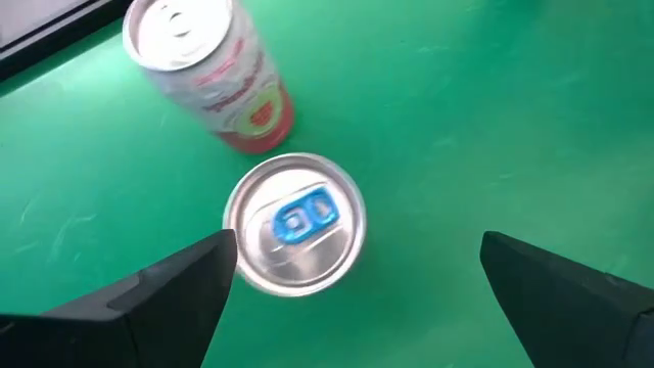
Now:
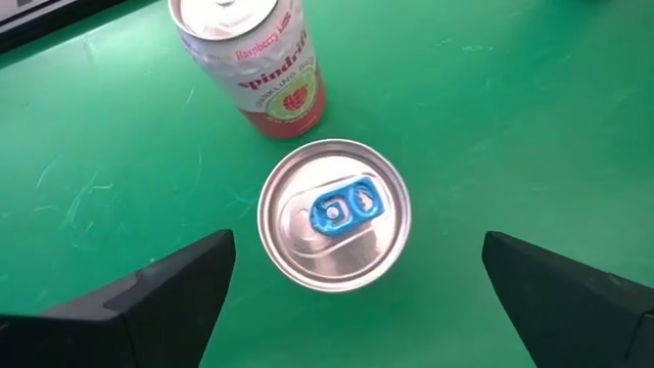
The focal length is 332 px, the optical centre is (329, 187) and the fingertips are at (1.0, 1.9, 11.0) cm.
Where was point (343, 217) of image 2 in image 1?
[303, 226]
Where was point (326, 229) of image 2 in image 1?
[288, 238]
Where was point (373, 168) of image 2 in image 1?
[326, 177]
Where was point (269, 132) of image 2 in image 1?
[241, 149]
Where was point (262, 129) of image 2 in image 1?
[233, 147]
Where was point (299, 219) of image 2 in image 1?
[264, 231]
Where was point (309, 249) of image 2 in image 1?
[274, 257]
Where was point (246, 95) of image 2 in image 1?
[212, 117]
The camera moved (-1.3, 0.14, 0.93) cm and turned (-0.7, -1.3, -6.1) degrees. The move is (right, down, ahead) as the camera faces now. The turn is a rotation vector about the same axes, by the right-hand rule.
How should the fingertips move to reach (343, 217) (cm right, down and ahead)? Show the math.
In image 1: (303, 226)
Lens distortion: small
Without the rotation = (303, 226) rotated by (0.7, 1.3, 6.1) degrees = (307, 219)
Disparity in x = 307 - 343 = -36 px
Pixels from centre = 307 - 329 = -22 px
Depth = (focal length * move right - pixels from centre * move ahead) / disparity = (332 * (-1.3) - (-22) * 0.93) / (-36) = (-431.6 - (-20.46)) / (-36) = -411.14 / (-36) = 11.4 cm
Right of the camera = (x - centre x) * depth / focal length = (343 - 329) * 11.4 / 332 = 0.5 cm
Down from the camera = (y - centre y) * depth / focal length = (217 - 187) * 11.4 / 332 = 1.0 cm
From the fingertips = (right, down, depth) - fingertips = (0.5, 1.0, 11.4) - (1.0, 1.9, 11.0) = (-0.5, -0.9, 0.4) cm
Would closing now pinch that exact spot? maybe
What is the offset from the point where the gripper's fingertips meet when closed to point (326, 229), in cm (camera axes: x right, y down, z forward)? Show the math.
In image 1: (288, 238)
Lens distortion: small
Without the rotation = (288, 238) rotated by (0.7, 1.3, 6.1) degrees = (291, 230)
Disparity in x = 291 - 326 = -35 px
Pixels from centre = 291 - 329 = -38 px
Depth = (focal length * move right - pixels from centre * move ahead) / disparity = (332 * (-1.3) - (-38) * 0.93) / (-35) = (-431.6 - (-35.34)) / (-35) = -396.26 / (-35) = 11.3 cm
Right of the camera = (x - centre x) * depth / focal length = (326 - 329) * 11.3 / 332 = -0.1 cm
Down from the camera = (y - centre y) * depth / focal length = (229 - 187) * 11.3 / 332 = 1.4 cm
From the fingertips = (right, down, depth) - fingertips = (-0.1, 1.4, 11.3) - (1.0, 1.9, 11.0) = (-1.1, -0.5, 0.3) cm
Would closing now pinch that exact spot? yes
